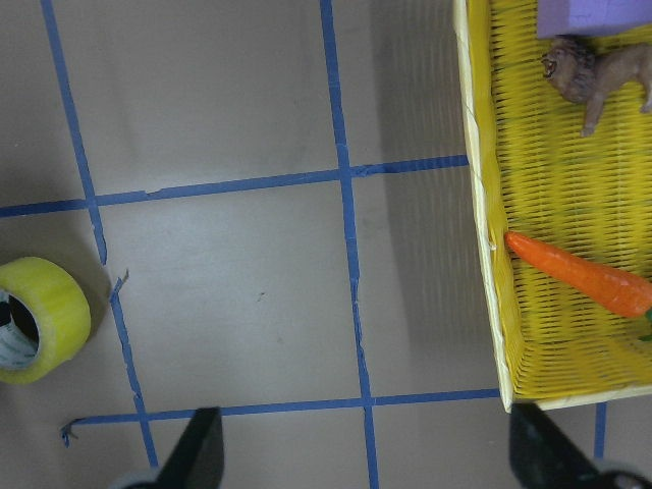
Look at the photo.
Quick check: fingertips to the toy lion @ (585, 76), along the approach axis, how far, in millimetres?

Approx. 221mm.

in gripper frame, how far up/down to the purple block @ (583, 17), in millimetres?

Up by 198mm.

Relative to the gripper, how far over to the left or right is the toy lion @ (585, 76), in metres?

Right by 0.183m.

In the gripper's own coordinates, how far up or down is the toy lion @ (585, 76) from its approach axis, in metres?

Up by 0.166m.

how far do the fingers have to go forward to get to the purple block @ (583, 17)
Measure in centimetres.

Approx. 19.0cm.

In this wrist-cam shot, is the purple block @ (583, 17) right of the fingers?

Yes.

